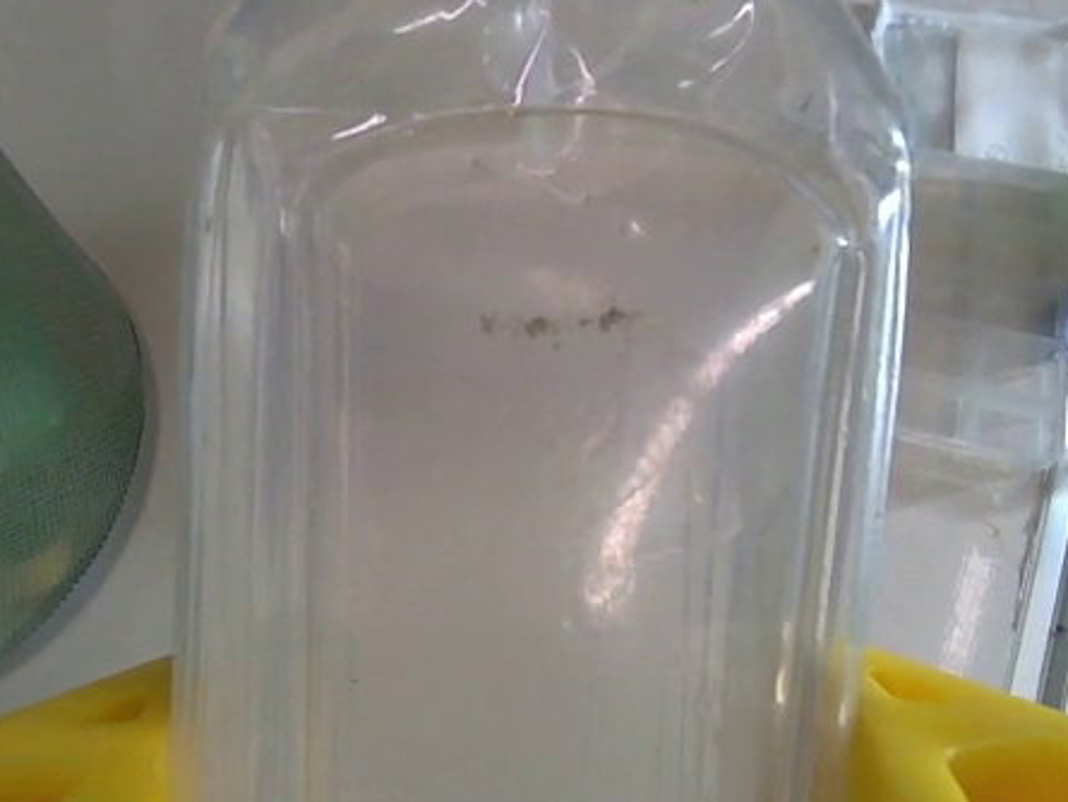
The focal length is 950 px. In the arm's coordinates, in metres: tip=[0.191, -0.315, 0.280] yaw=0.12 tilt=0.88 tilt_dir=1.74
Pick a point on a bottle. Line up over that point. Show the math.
Bottle: at (531, 450)
Spot straight below the gripper: (499, 702)
Gap right in the image ≈ 0.005 m
Gap up in the image ≈ 0.017 m
Image right, in the arm's axes = (cos(yaw), sin(yaw)) = (cos(0.12), sin(0.12)) = (0.993, 0.120)
Image up, in the arm's axes = (-sin(yaw), cos(yaw)) = (-0.120, 0.993)
Move = gap right × image right + gap up × image up = 0.005 × (0.993, 0.120) + 0.017 × (-0.120, 0.993) = (0.003, 0.017) m
New position = tip + move = (0.191, -0.315) + (0.003, 0.017) = (0.194, -0.298) m
Distance to move = √(0.003² + 0.017²) = 0.017 m
Lined up to begin with (within 0.02 m)? 0.017 < 0.02, so yes
